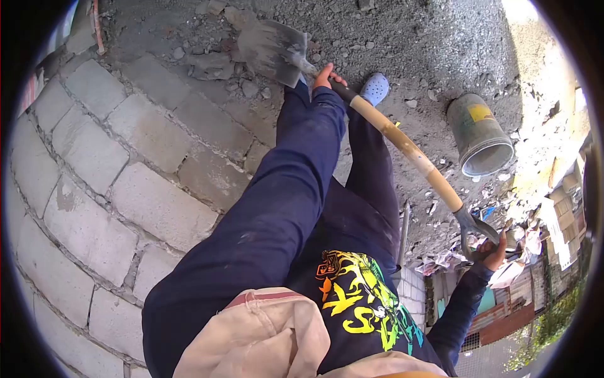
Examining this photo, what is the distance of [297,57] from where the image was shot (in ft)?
1.550

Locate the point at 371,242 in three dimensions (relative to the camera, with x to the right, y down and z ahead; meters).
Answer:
(0.177, 0.125, 0.468)

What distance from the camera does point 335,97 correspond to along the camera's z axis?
0.411 m

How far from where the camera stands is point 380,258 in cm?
44.0

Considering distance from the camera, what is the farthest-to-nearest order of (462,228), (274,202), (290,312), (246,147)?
(246,147) > (462,228) > (274,202) > (290,312)

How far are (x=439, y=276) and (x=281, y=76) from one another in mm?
4034

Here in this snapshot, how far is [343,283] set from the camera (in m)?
0.198

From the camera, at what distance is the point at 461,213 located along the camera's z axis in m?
0.331

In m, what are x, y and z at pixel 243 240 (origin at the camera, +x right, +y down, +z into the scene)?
(-0.055, 0.044, 0.171)

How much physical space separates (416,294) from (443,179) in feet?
9.608

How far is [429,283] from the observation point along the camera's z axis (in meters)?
2.983

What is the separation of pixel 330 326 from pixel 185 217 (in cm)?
60.3

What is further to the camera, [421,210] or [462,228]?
[421,210]

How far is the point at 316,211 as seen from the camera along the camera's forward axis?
0.876 feet

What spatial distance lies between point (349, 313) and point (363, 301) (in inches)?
1.05

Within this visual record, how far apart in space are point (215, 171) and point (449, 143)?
1.271 meters

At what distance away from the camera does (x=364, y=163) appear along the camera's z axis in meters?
0.591

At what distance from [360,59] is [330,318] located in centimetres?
95.5

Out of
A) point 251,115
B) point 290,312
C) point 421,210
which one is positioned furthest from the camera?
point 421,210

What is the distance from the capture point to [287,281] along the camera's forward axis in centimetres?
21.0

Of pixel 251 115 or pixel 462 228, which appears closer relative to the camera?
pixel 462 228

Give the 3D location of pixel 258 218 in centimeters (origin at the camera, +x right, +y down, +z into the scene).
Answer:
(-4.6, 2.6, 19.5)
